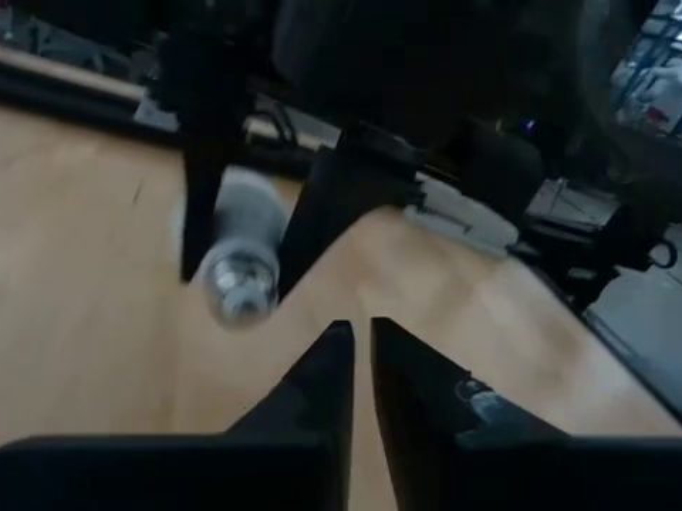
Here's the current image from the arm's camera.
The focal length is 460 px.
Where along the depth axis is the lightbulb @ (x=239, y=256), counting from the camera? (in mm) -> Approx. 172 mm.
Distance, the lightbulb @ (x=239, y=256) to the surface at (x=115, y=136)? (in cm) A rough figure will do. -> Approx. 32 cm.
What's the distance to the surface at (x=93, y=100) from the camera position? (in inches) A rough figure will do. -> Approx. 17 in.
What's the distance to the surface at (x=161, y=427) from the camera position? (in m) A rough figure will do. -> Approx. 0.19 m.
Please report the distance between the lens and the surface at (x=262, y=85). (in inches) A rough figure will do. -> Approx. 6 in.
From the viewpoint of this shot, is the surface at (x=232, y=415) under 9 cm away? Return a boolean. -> False
